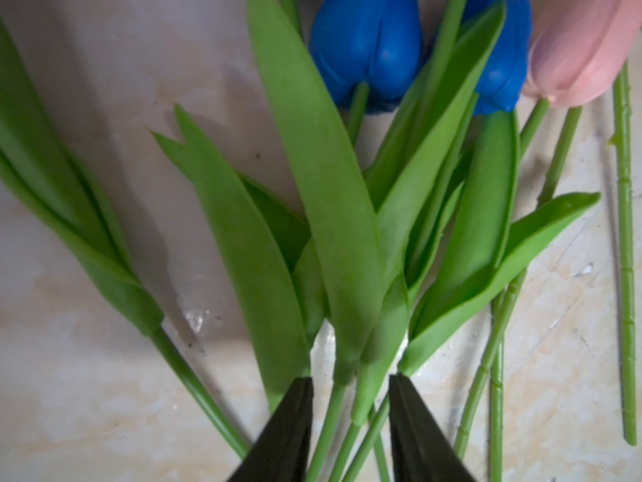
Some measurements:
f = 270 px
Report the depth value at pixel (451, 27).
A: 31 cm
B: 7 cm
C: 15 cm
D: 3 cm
B
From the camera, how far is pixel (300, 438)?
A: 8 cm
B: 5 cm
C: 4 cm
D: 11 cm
A
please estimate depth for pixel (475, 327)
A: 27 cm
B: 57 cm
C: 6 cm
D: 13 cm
D
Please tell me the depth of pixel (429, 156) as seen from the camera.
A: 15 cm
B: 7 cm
B
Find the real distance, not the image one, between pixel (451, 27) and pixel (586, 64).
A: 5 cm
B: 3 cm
A
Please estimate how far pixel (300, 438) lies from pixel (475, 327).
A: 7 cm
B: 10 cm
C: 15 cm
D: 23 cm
B
